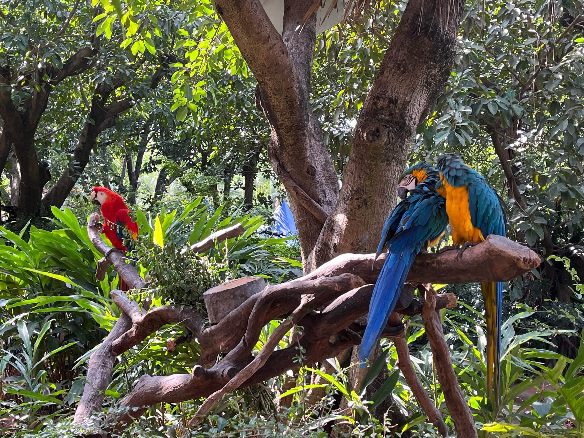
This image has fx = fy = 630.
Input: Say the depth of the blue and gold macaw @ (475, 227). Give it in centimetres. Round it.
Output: About 204cm.
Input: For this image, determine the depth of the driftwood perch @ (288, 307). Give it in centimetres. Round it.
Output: Around 202cm.
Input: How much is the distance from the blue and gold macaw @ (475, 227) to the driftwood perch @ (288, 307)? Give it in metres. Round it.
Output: It's about 0.66m.
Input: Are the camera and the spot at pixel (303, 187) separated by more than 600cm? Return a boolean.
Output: False
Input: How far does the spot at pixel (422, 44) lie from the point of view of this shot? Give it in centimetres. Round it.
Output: Somewhere near 227cm.
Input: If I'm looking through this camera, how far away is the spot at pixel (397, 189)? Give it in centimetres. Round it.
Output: Somewhere near 242cm.
